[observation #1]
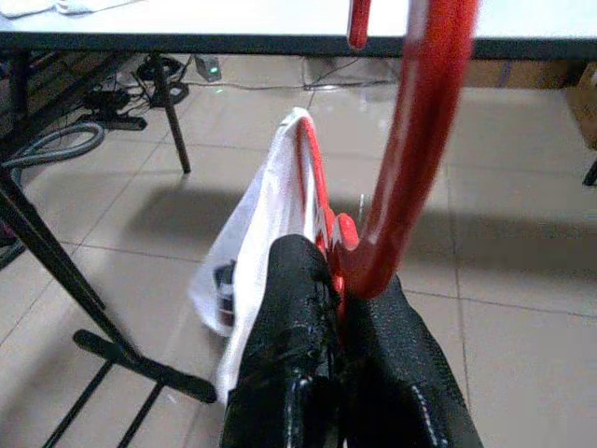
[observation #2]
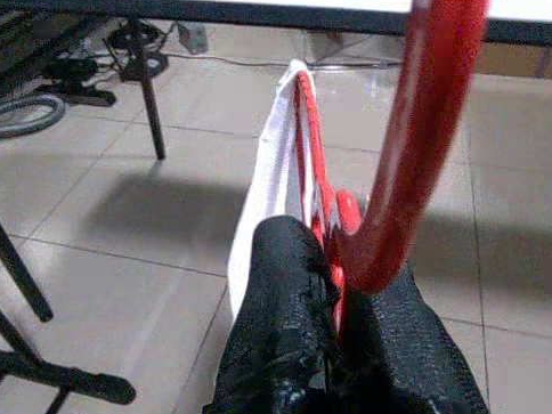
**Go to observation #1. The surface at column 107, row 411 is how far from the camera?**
0.790 m

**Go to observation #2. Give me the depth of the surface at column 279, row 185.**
0.155 m

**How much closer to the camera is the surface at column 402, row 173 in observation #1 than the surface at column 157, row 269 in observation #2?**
0.992 m

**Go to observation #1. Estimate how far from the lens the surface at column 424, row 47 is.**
0.052 m

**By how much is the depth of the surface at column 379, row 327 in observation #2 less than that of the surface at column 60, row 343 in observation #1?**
0.838 m

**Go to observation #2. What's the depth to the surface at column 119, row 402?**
0.844 m

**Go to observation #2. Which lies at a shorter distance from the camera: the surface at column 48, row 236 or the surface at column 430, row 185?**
the surface at column 430, row 185

